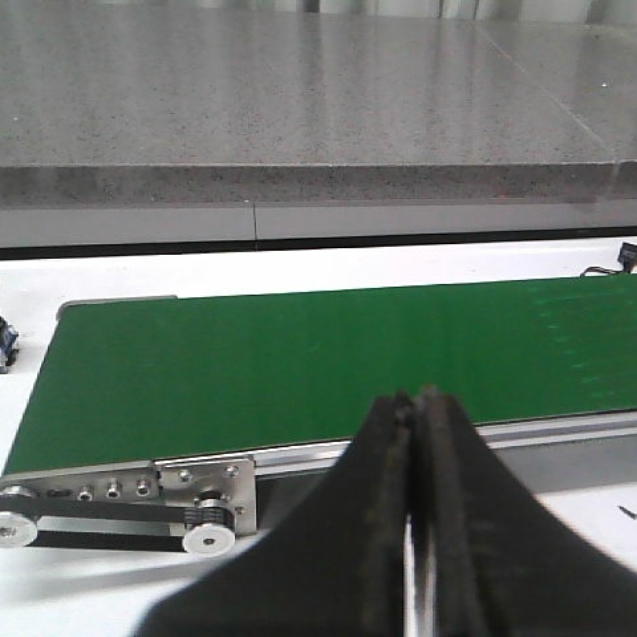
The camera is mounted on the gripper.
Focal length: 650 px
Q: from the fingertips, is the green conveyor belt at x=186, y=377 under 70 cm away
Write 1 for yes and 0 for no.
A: 1
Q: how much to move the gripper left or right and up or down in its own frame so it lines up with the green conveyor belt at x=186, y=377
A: 13.7 cm to the left; 12.2 cm down
